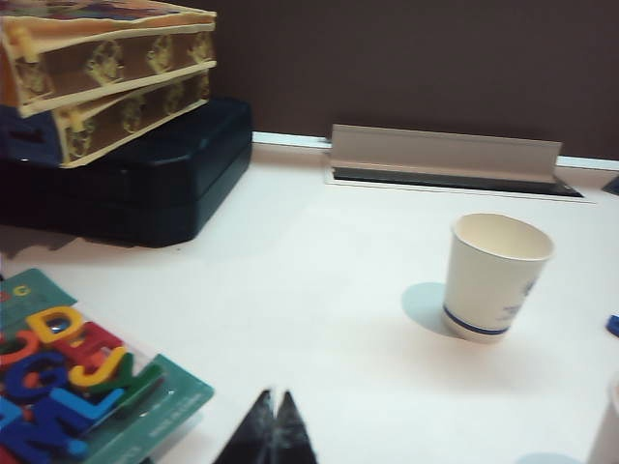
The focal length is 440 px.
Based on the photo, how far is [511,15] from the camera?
0.64 meters

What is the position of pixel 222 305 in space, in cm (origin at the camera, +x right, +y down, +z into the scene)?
(-7.7, 5.9, 35.8)

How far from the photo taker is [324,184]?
605 mm

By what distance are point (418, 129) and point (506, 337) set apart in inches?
17.40

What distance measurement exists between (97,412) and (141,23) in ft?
1.05

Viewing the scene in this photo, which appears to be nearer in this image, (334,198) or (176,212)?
(176,212)

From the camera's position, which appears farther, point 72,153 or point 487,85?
point 487,85

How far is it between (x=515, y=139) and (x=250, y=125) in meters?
0.42

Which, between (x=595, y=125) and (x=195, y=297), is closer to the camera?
(x=195, y=297)

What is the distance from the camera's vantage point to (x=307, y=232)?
1.572ft

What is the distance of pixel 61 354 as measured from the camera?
0.807 ft

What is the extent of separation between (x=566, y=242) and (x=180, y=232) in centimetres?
43.5

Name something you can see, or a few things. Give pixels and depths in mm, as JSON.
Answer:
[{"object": "blue logo", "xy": [528, 288], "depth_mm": 320}]

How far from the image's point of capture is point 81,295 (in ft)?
1.16

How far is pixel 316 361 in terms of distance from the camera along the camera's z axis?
12.38 inches

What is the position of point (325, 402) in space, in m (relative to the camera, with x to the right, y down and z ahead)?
(0.005, 0.109, 0.284)

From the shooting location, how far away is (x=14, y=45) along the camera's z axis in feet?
0.92

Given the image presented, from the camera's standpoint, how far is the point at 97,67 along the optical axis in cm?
35.2
